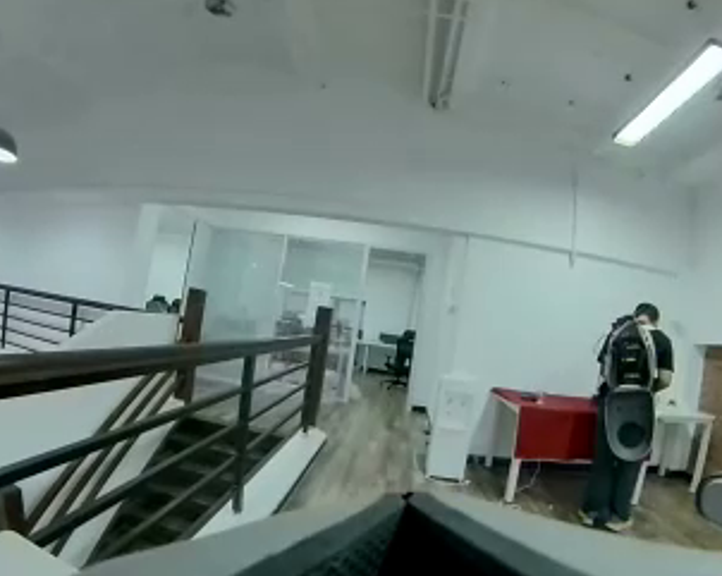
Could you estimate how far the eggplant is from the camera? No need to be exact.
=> I can't tell, because I don't see any eggplant.
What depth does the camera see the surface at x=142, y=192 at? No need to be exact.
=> 3.7 m
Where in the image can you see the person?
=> x=629, y=414
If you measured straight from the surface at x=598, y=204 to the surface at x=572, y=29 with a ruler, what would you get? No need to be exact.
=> 1.7 m
